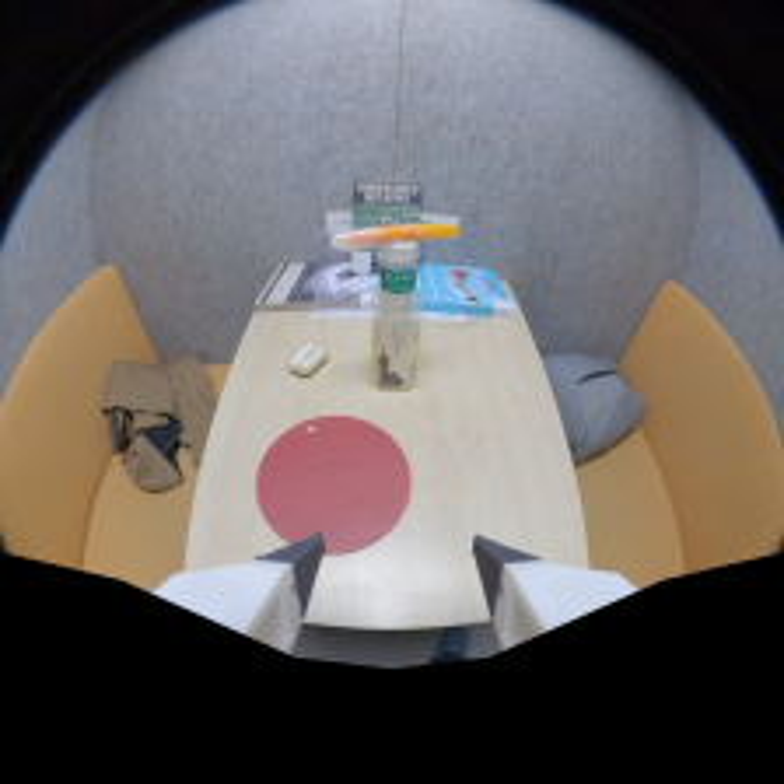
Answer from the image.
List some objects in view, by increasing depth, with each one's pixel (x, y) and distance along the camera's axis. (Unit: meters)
- orange marker pen: [362, 239], 0.275 m
- red round placemat: [344, 481], 0.329 m
- clear plastic bottle: [397, 302], 0.329 m
- magazine: [376, 204], 0.547 m
- blue book: [442, 288], 0.595 m
- magazine: [295, 285], 0.596 m
- gray cushion: [600, 407], 0.597 m

